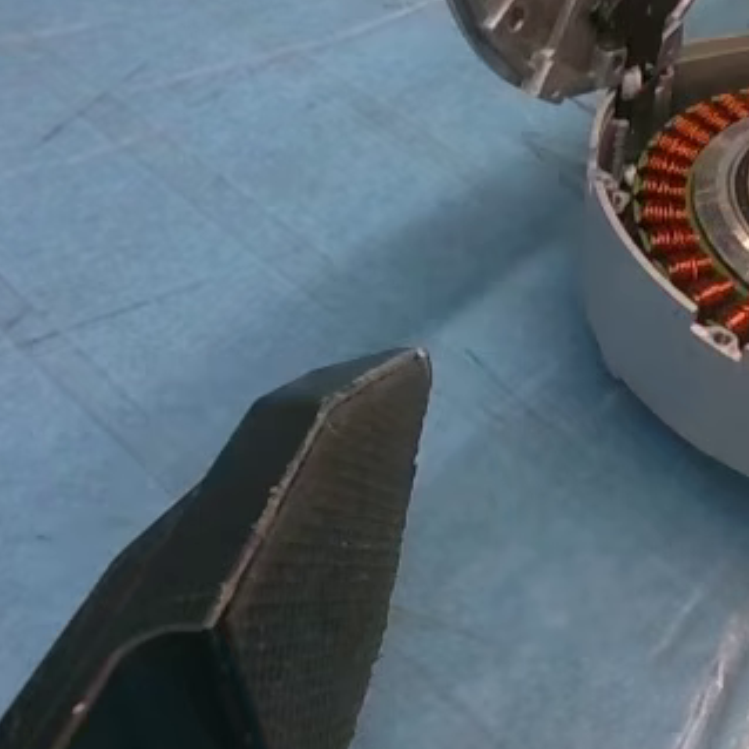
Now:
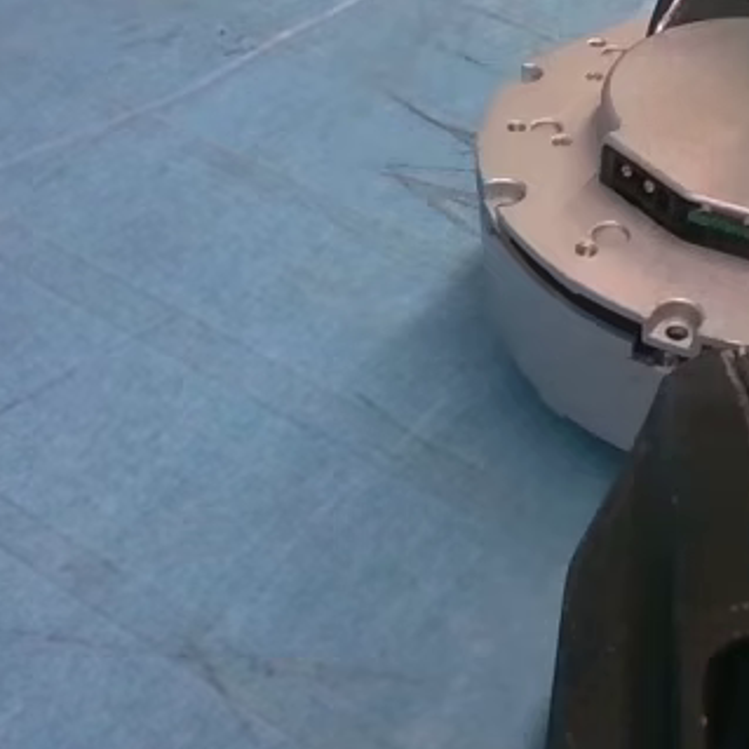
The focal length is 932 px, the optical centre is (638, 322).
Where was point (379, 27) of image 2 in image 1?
hidden
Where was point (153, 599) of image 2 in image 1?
hidden
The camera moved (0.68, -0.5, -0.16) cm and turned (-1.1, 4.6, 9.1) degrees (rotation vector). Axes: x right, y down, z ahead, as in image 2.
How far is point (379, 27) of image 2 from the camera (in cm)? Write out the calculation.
Match in image 1: hidden, so can't triangulate
Estimated depth ≈ 23.7 cm
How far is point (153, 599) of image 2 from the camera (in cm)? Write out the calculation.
Match in image 1: hidden, so can't triangulate
Estimated depth ≈ 13.1 cm
